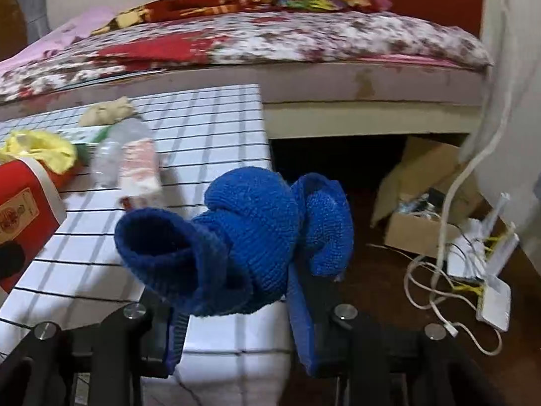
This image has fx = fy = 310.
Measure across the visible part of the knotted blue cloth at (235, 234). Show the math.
Real span ≈ 5.2 cm
Edges: (214, 180), (264, 306)
Apparent span = √((264 - 214)² + (306 - 180)²) = 136 px
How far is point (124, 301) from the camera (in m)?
0.21
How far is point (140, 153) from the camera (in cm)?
30.3
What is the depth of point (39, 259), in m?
0.25
